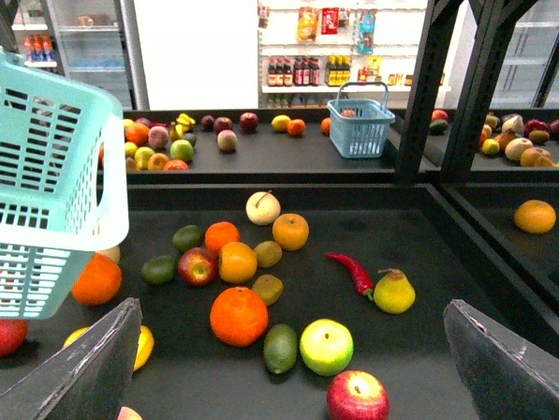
- the red apple separation from fingertips: 17 in
